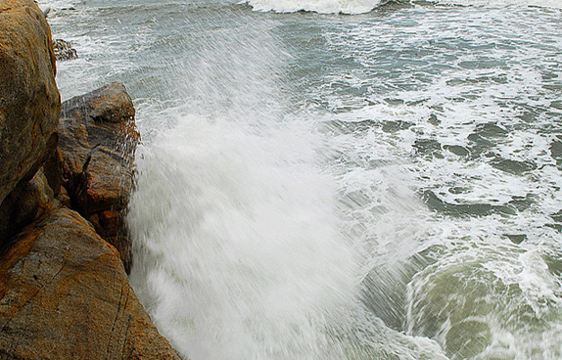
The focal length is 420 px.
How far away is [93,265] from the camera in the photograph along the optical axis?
103 inches

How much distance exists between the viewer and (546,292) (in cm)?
363

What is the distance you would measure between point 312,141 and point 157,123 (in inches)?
104

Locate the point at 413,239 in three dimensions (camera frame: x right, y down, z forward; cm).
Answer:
(138, 62, 442)

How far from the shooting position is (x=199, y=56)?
38.8ft

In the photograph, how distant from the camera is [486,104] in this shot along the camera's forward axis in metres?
7.73

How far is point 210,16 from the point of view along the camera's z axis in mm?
20890

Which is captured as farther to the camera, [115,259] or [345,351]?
[345,351]

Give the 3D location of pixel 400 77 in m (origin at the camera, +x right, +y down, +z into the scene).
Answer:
(2.71, -2.32, 9.58)

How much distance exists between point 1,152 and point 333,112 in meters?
6.07

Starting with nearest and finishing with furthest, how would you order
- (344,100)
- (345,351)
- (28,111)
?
(28,111)
(345,351)
(344,100)

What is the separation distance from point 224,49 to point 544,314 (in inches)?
444

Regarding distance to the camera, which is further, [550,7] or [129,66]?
[550,7]

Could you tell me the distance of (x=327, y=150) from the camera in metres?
6.35

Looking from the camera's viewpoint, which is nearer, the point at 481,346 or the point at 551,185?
the point at 481,346

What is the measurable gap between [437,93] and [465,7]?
512 inches

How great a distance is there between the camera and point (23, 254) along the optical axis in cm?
252

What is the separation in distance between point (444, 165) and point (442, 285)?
2.48 meters

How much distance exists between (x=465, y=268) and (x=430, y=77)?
21.3ft

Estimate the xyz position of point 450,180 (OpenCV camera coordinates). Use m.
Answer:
(2.18, 0.00, 5.45)

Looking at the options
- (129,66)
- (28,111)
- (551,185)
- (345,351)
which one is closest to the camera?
(28,111)

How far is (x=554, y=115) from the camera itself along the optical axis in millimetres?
7051

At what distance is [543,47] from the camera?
11003 mm
